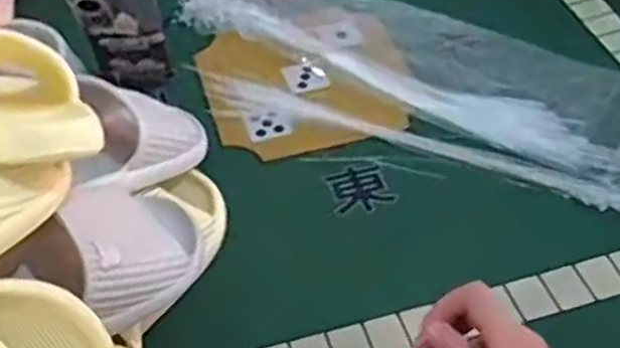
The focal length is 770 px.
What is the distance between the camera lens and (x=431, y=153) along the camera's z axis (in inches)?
28.94

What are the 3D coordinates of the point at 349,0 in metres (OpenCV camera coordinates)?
(0.045, -0.201, 0.930)

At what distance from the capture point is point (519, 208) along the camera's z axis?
0.694m

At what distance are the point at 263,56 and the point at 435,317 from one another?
0.439 meters

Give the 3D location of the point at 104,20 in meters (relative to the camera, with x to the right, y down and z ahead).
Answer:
(-0.193, -0.142, 0.728)

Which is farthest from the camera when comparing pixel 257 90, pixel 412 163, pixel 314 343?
pixel 257 90

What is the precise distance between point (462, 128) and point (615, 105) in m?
0.152

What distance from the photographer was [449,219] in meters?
0.702

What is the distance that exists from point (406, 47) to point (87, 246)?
48.0cm

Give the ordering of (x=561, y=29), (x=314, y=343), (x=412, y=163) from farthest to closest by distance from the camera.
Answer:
1. (x=561, y=29)
2. (x=412, y=163)
3. (x=314, y=343)

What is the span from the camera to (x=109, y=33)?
2.439ft

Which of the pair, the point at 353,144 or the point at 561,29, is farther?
the point at 561,29

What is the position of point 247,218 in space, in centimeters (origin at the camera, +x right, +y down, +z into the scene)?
(-6.1, 4.4, 73.9)

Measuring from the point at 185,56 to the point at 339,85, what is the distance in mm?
178

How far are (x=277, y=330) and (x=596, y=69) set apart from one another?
437 mm

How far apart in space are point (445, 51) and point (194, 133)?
0.980 feet

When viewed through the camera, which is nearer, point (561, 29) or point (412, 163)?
point (412, 163)

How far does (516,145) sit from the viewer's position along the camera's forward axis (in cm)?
74.9

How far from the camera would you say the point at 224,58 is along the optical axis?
0.853 m

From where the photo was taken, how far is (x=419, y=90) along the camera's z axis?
806 mm

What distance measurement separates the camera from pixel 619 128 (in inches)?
29.44

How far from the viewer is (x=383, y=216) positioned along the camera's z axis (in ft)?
2.341

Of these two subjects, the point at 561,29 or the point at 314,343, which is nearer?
the point at 314,343
